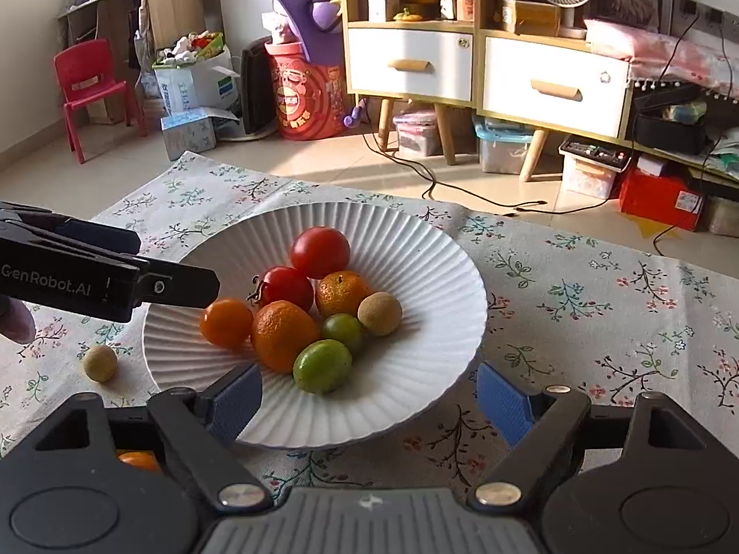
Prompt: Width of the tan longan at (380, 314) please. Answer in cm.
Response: ~2.5 cm

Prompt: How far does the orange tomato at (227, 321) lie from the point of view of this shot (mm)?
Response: ~242 mm

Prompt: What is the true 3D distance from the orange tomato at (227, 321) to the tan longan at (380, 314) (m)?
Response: ~0.090 m

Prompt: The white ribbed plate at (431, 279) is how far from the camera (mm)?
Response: ~280 mm

